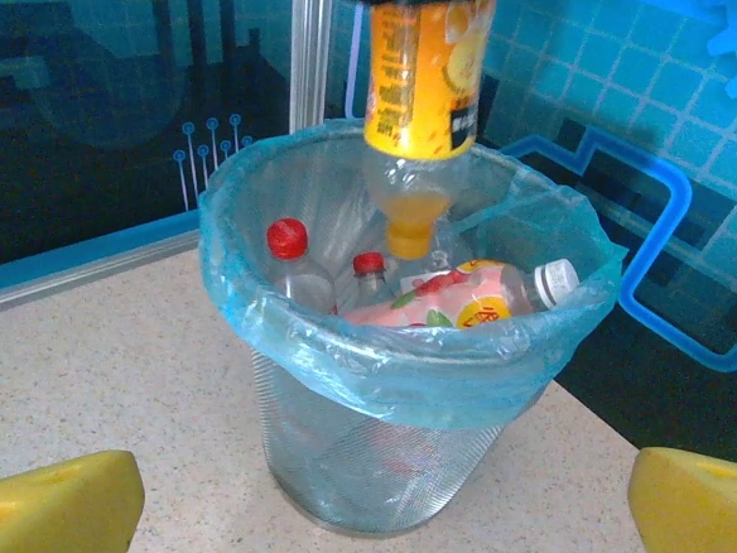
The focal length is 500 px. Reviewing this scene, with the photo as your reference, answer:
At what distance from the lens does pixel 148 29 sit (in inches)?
23.97

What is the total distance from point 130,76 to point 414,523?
24.08 inches

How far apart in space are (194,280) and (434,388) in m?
0.494

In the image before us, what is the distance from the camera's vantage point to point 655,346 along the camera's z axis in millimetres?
500

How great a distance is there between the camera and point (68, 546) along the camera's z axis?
0.072 m

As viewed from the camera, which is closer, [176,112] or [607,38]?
[607,38]

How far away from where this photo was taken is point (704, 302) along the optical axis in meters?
0.451

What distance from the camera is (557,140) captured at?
0.515 metres

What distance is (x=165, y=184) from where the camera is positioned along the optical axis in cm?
74.5

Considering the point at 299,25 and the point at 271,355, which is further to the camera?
the point at 299,25

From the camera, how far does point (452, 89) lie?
249 mm

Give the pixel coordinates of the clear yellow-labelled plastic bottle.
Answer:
[425, 72]

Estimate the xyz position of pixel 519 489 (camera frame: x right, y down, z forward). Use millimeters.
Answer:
(155, 219, 497)

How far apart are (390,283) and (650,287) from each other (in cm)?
26.1

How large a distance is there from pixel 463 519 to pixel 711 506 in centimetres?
44.6

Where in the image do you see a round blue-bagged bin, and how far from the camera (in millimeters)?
[350, 470], 358 millimeters

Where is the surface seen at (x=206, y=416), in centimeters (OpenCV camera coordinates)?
(-17.0, 14.6, 51.5)

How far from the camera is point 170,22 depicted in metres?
0.619

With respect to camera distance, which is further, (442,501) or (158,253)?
(158,253)
